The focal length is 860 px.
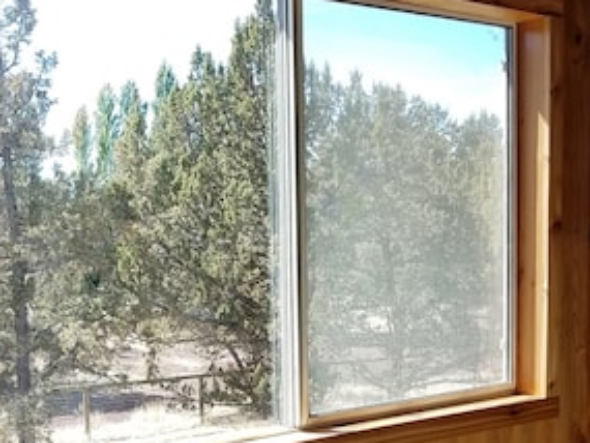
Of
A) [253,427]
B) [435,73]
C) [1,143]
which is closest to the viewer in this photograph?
[1,143]

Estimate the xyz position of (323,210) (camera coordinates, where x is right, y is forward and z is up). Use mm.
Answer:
(66, 2043, 24)

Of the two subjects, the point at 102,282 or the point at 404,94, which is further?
the point at 404,94

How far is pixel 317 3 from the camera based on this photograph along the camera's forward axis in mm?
2056

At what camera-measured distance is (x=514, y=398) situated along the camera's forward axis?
2.41 meters

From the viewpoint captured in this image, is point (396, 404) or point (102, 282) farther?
point (396, 404)

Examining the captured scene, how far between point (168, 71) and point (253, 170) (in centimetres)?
29

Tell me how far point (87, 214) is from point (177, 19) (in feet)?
1.52

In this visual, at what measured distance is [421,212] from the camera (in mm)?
2264

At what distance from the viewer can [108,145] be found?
67.1 inches

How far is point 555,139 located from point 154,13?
1228 mm

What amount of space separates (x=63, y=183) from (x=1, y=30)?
0.97ft

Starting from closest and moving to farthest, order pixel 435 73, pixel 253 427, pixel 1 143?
pixel 1 143 < pixel 253 427 < pixel 435 73

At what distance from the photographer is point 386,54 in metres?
2.20

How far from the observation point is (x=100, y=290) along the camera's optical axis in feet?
5.50

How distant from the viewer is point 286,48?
199cm

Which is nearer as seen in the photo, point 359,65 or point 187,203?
point 187,203

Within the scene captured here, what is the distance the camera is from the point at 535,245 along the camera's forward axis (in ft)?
8.09

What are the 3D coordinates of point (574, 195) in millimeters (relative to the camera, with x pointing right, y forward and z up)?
(783, 2526, 68)

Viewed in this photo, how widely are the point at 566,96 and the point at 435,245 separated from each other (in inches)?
23.6

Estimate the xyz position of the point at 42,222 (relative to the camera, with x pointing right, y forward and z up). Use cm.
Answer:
(-48, 160, 0)

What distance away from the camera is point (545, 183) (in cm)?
245

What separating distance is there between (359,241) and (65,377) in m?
0.81
